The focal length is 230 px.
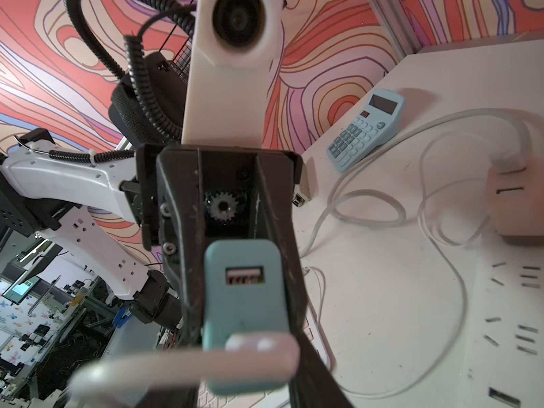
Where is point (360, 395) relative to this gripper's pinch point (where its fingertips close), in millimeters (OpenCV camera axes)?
(90, 113, 125)

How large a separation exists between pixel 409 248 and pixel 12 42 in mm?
935

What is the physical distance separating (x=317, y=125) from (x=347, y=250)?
1.438ft

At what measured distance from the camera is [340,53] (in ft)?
2.004

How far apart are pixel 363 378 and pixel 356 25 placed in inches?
26.79

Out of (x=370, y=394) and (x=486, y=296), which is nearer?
(x=486, y=296)

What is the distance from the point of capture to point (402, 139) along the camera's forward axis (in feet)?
1.333

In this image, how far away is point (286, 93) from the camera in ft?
2.086

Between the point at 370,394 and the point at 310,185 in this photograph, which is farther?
the point at 310,185

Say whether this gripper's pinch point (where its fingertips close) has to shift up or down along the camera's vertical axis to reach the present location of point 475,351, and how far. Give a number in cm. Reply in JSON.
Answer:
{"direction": "down", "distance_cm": 4.4}

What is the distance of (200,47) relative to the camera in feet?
0.343

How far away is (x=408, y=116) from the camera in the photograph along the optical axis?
1.427ft

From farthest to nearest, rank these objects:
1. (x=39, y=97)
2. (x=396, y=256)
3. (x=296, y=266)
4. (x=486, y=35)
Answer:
(x=39, y=97) > (x=486, y=35) > (x=396, y=256) > (x=296, y=266)

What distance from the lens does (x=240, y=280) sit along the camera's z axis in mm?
77

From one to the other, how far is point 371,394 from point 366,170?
0.304 meters

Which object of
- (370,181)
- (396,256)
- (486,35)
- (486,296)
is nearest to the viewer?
(486,296)

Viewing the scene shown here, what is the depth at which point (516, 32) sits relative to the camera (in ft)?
1.349

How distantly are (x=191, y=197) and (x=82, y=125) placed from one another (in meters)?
0.745

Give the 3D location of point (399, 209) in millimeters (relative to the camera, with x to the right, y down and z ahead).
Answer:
(162, 7, 317)

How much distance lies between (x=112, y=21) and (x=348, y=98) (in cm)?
62.8

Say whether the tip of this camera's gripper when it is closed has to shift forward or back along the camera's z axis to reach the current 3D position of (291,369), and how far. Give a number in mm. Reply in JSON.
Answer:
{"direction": "back", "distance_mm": 30}

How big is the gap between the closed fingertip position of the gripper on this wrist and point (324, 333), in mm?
220

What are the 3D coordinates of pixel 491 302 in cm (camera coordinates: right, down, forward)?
(15.8, 6.7, 18.6)

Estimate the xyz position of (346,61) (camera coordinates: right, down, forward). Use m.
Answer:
(0.190, -0.347, 0.620)

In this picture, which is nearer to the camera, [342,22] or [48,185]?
[48,185]

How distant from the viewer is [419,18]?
1.800 ft

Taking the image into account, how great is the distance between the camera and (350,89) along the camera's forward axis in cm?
64.9
